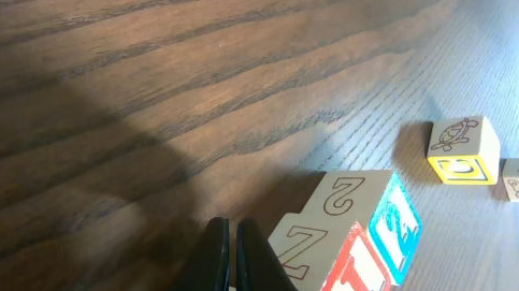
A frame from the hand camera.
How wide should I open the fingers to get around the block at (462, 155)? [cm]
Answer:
Roughly 4 cm.
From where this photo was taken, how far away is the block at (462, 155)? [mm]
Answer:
The depth is 198 mm.
